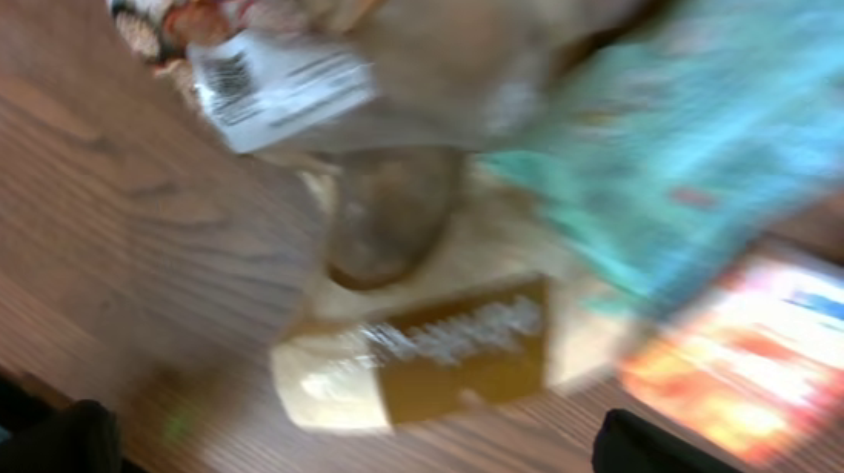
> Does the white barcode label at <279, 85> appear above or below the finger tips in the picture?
above
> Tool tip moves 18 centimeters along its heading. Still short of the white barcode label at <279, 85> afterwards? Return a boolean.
false
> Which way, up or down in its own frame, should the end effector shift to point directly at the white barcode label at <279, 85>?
up
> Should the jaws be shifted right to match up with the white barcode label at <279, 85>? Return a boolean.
false
